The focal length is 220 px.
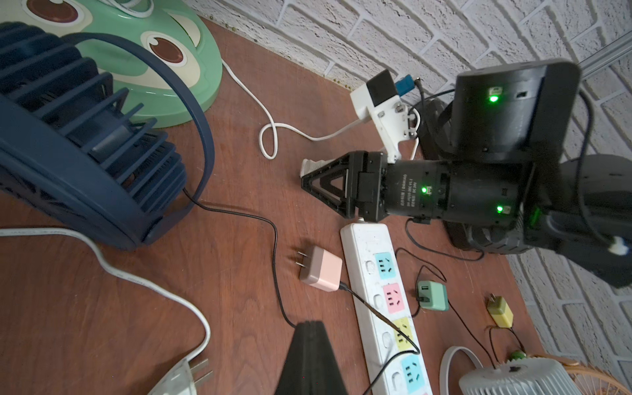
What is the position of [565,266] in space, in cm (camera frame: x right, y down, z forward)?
(67.6, 16.4, 58.7)

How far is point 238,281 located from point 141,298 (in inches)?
3.20

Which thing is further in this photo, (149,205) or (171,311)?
(171,311)

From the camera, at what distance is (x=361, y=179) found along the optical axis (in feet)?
0.721

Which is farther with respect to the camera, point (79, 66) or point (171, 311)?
point (171, 311)

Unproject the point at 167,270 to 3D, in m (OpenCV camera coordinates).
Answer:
(-0.134, 0.060, 0.203)

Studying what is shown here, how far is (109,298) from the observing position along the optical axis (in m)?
0.177

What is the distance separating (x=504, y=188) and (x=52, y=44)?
30.1 cm

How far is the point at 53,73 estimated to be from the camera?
11.0 cm

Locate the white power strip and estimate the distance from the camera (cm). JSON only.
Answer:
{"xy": [376, 283], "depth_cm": 29.4}

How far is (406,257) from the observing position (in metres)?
0.387

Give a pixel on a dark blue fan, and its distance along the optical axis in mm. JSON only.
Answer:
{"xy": [78, 144], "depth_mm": 112}

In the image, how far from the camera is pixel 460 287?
443mm

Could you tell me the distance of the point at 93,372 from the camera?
15.9 cm

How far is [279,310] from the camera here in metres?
0.243

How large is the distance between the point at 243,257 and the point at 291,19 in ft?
1.290

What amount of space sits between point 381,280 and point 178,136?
304 millimetres

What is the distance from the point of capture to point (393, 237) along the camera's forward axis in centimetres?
38.9
